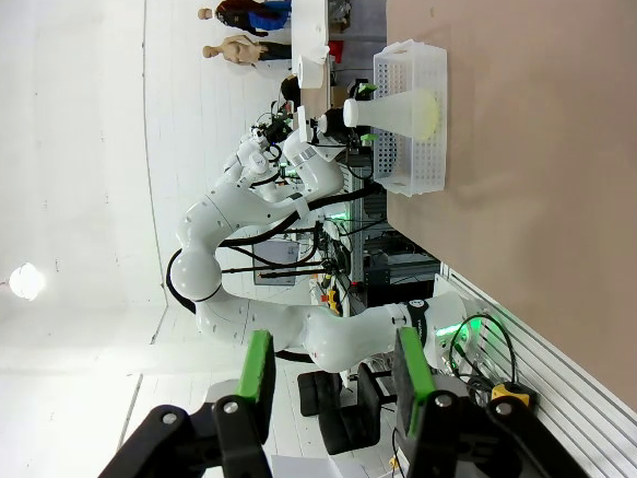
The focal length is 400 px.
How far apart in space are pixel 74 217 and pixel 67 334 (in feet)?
4.470

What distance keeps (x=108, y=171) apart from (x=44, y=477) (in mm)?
3298

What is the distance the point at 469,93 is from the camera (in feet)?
1.956

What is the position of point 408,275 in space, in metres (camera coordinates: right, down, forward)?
(0.525, 0.210, 2.269)

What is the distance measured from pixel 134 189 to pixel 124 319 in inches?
59.38

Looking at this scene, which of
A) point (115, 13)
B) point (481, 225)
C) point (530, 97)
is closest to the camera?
point (530, 97)

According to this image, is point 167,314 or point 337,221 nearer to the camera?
point 337,221

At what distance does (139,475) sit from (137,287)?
4.948 m

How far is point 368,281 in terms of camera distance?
2.102 meters

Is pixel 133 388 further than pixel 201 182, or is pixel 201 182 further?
pixel 201 182

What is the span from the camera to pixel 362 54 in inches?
141.12

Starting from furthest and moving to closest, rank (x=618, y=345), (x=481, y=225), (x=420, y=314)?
(x=420, y=314)
(x=481, y=225)
(x=618, y=345)

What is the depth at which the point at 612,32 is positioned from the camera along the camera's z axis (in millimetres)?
292

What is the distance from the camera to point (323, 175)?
93.0 centimetres

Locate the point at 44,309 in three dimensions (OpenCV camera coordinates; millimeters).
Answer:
(-3493, 877, 4131)

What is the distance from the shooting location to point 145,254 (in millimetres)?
4429

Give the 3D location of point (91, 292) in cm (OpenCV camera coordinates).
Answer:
(-280.8, 65.3, 430.1)

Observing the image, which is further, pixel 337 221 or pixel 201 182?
pixel 201 182

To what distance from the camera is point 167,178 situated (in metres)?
4.297

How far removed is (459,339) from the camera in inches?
34.74

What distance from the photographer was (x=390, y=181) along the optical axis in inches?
33.14

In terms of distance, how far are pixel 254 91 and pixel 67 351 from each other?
3534mm

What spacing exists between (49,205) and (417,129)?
15.312 feet
